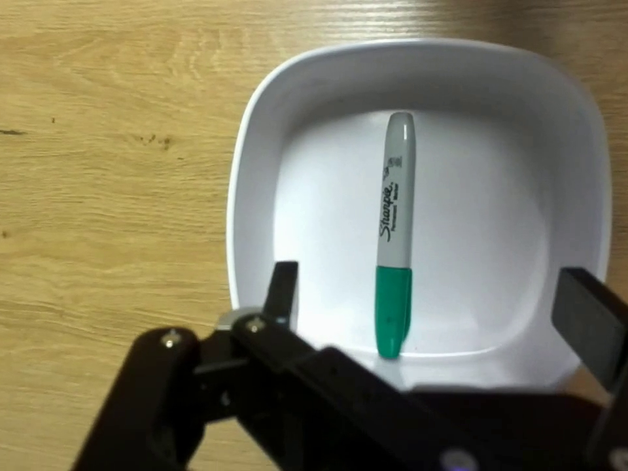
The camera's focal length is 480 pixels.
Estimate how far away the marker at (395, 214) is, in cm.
29.0
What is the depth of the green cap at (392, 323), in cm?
29.3
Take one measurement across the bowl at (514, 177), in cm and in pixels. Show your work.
Real size ≈ 17.7 cm
Edges: (227, 214), (610, 214)
Size in pixels = 610 − 227 = 383 px
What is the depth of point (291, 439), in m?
0.100
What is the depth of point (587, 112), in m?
0.209
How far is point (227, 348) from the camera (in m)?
0.116
